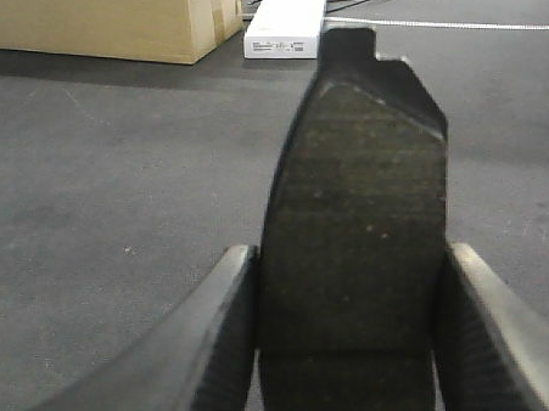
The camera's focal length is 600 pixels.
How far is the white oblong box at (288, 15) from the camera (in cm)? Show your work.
True size ~ 14.0 cm
Opposite edges: (255, 15), (324, 15)
Size in pixels = 324 - 255 = 69 px
Distance = focal length * true size / size in pixels = 600 * 14.0 / 69 = 121.7 cm
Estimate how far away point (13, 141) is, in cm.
82.5
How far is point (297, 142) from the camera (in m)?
0.115
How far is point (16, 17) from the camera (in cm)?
112.2
